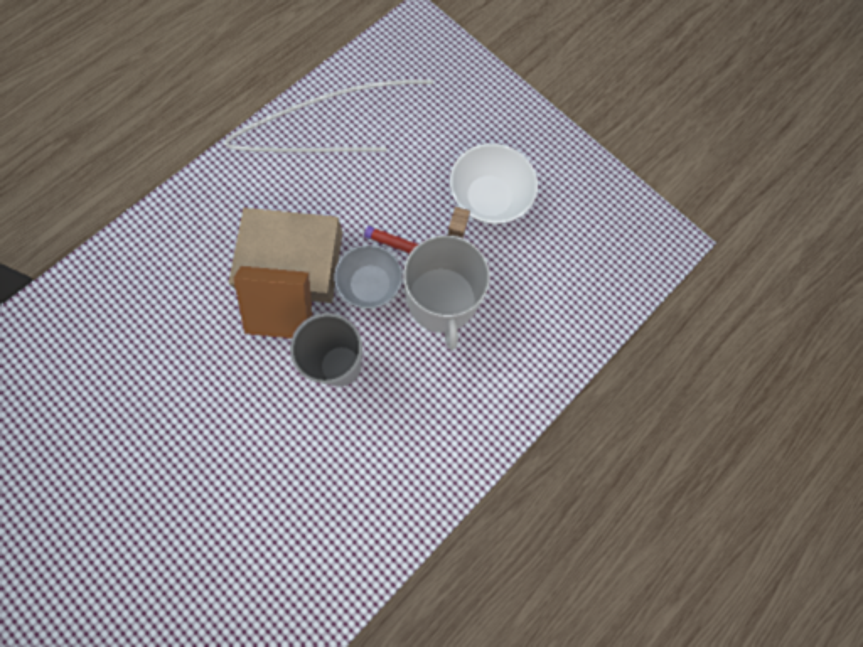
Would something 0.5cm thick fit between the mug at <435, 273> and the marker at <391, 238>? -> Yes
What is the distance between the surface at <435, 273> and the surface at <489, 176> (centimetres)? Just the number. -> 16.4
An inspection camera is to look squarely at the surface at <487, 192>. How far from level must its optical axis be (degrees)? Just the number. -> 90
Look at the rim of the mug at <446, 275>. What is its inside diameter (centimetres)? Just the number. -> 9.3
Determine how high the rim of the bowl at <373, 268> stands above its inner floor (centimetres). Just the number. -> 2.9
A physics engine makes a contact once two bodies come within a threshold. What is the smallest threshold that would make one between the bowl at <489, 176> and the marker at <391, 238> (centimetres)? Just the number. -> 6.6
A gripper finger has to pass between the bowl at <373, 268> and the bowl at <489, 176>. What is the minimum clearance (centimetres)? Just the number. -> 10.8
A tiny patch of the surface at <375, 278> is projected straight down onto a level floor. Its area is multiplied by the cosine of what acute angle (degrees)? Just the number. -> 0
